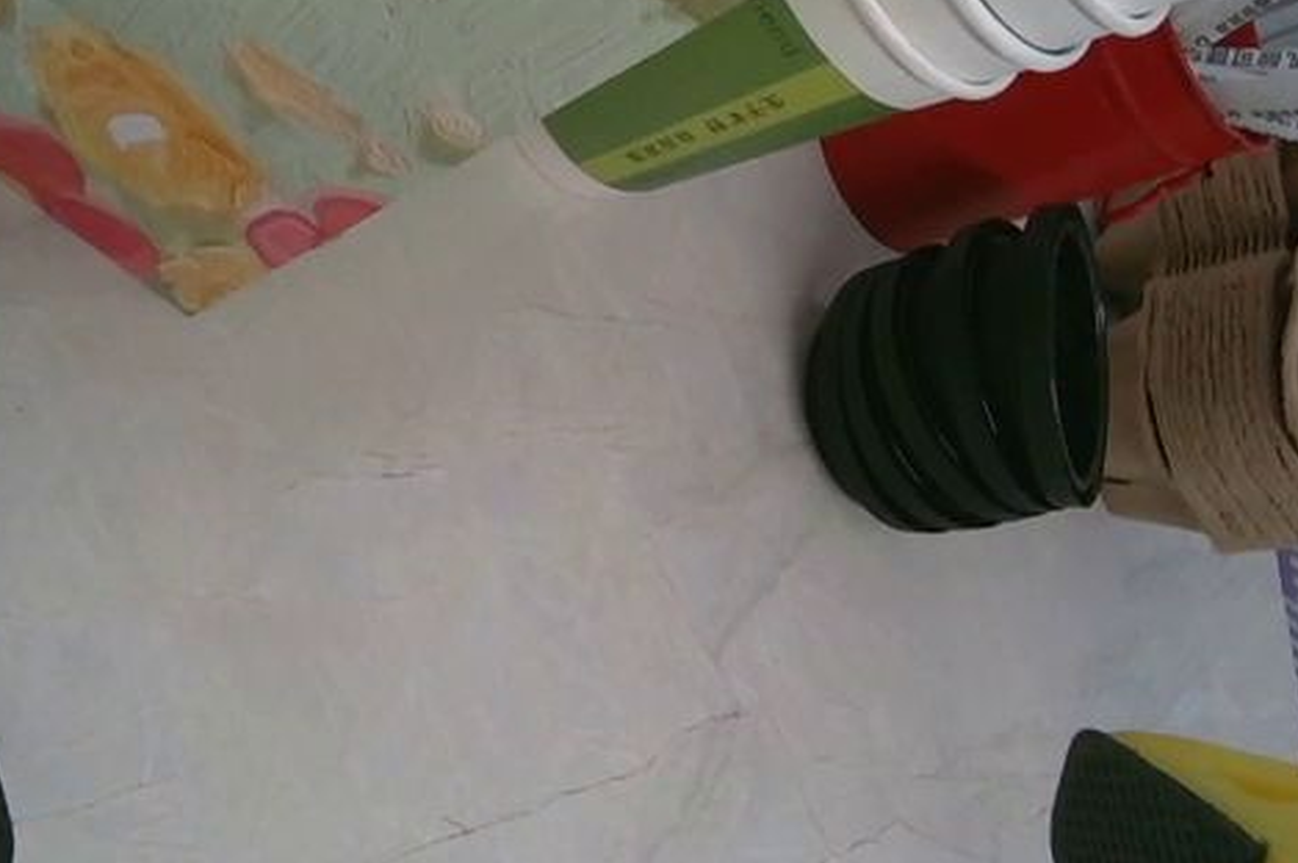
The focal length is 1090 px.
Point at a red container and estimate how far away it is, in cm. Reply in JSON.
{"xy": [1100, 128], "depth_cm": 33.1}
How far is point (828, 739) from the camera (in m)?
0.328
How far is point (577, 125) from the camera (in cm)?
27.2
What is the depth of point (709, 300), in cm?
33.2
